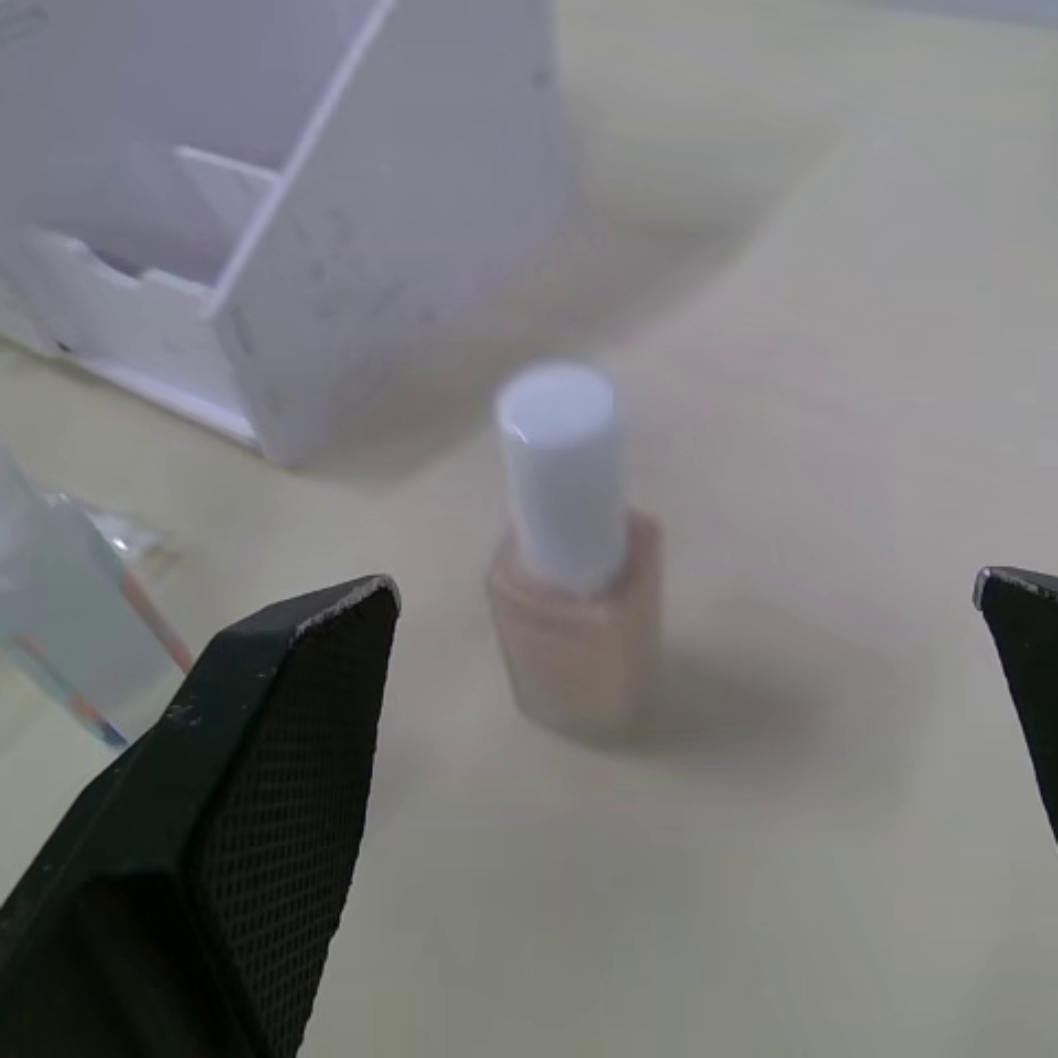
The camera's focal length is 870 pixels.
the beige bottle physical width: 0.037 m
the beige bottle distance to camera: 0.187 m
